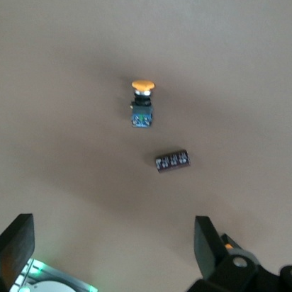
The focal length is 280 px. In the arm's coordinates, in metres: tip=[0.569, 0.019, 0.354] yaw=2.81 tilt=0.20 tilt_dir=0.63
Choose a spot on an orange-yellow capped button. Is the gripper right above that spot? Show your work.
Orange-yellow capped button: at (142, 101)
Going straight down, the gripper lands at: (148, 105)
Gap right in the image ≈ -0.010 m
Gap up in the image ≈ 0.006 m
Image right, in the arm's axes = (cos(yaw), sin(yaw)) = (cos(2.81), sin(2.81)) = (-0.946, 0.326)
Image up, in the arm's axes = (-sin(yaw), cos(yaw)) = (-0.326, -0.946)
Move = gap right × image right + gap up × image up = -0.010 × (-0.946, 0.326) + 0.006 × (-0.326, -0.946) = (0.008, -0.009) m
Goal = tip + move = (0.569, 0.019) + (0.008, -0.009) = (0.577, 0.010) m
Distance to move = √(0.008² + (-0.009)²) = 0.012 m
Lined up (within 0.02 m)? 0.012 < 0.02, so yes
